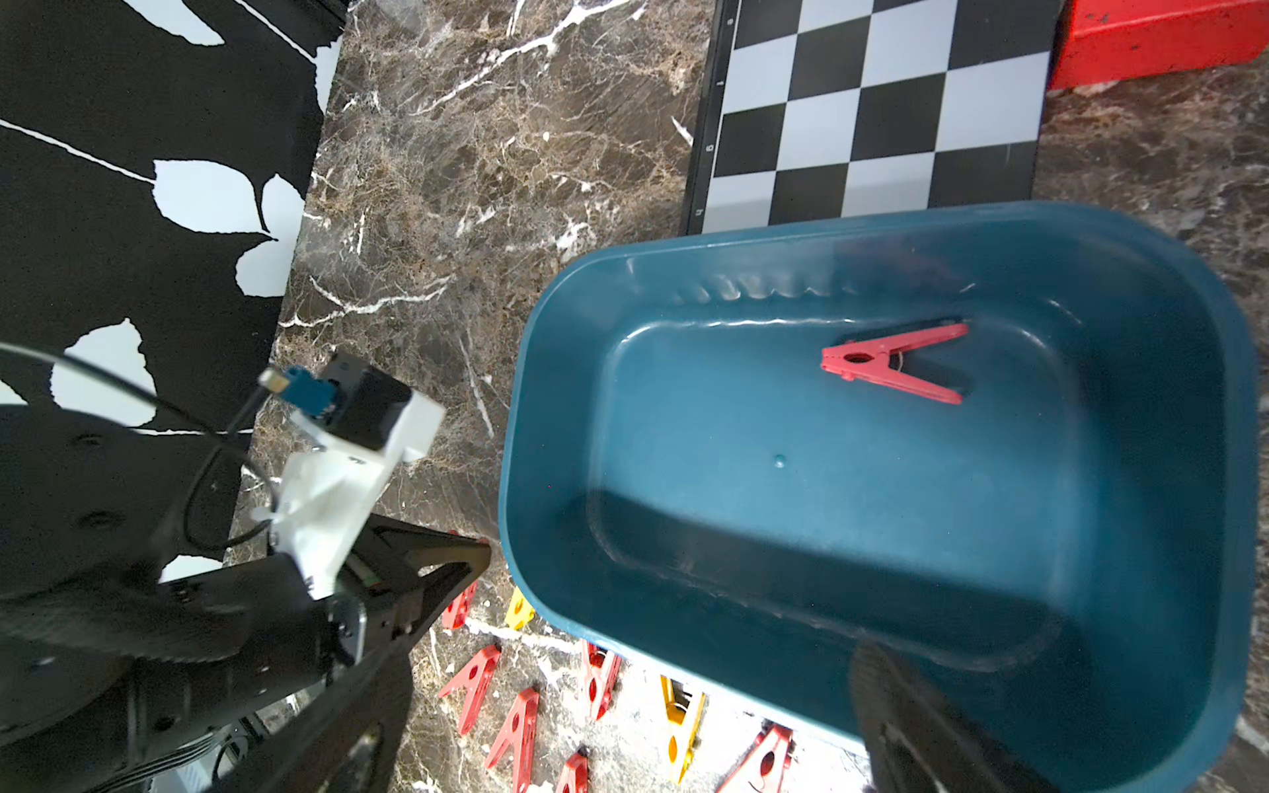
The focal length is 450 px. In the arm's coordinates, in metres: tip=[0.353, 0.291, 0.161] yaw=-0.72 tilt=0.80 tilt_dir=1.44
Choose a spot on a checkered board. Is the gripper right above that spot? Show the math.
Checkered board: pixel (870, 106)
Going straight down, the gripper lands at: (775, 568)
Offset right in the picture ~ 0.057 m
Offset up in the picture ~ 0.190 m
Picture right, in the arm's axes = (cos(yaw), sin(yaw)) = (cos(-0.72), sin(-0.72)) = (0.752, -0.659)
Picture up, in the arm's axes = (-sin(yaw), cos(yaw)) = (0.659, 0.752)
Move = offset right * picture right + offset up * picture up = 0.057 * (0.752, -0.659) + 0.190 * (0.659, 0.752) = (0.168, 0.105) m
New position = tip + move = (0.353, 0.291) + (0.168, 0.105) = (0.521, 0.396) m
Length of the move = sqrt(0.168**2 + 0.105**2) = 0.198 m
Lined up (within 0.02 m)? 0.198 >= 0.02, so no
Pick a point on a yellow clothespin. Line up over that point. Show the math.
Yellow clothespin: pixel (685, 706)
Going straight down, the gripper lands at: (775, 568)
Offset right in the picture ~ -0.049 m
Offset up in the picture ~ -0.068 m
Picture right, in the arm's axes = (cos(yaw), sin(yaw)) = (cos(-0.72), sin(-0.72)) = (0.752, -0.659)
Picture up, in the arm's axes = (-sin(yaw), cos(yaw)) = (0.659, 0.752)
Move = offset right * picture right + offset up * picture up = -0.049 * (0.752, -0.659) + (-0.068) * (0.659, 0.752) = (-0.082, -0.019) m
New position = tip + move = (0.353, 0.291) + (-0.082, -0.019) = (0.271, 0.272) m
Length of the move = sqrt((-0.082)**2 + (-0.019)**2) = 0.084 m
Lined up before the move (within 0.02 m)? 0.084 >= 0.02, so no
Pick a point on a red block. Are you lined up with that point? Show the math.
Red block: pixel (1125, 39)
Going straight down, the gripper lands at: (775, 568)
Offset right in the picture ~ 0.138 m
Offset up in the picture ~ 0.187 m
Picture right, in the arm's axes = (cos(yaw), sin(yaw)) = (cos(-0.72), sin(-0.72)) = (0.752, -0.659)
Picture up, in the arm's axes = (-sin(yaw), cos(yaw)) = (0.659, 0.752)
Move = offset right * picture right + offset up * picture up = 0.138 * (0.752, -0.659) + 0.187 * (0.659, 0.752) = (0.227, 0.050) m
New position = tip + move = (0.353, 0.291) + (0.227, 0.050) = (0.580, 0.341) m
Length of the move = sqrt(0.227**2 + 0.050**2) = 0.232 m
Lined up (within 0.02 m)? 0.232 >= 0.02, so no
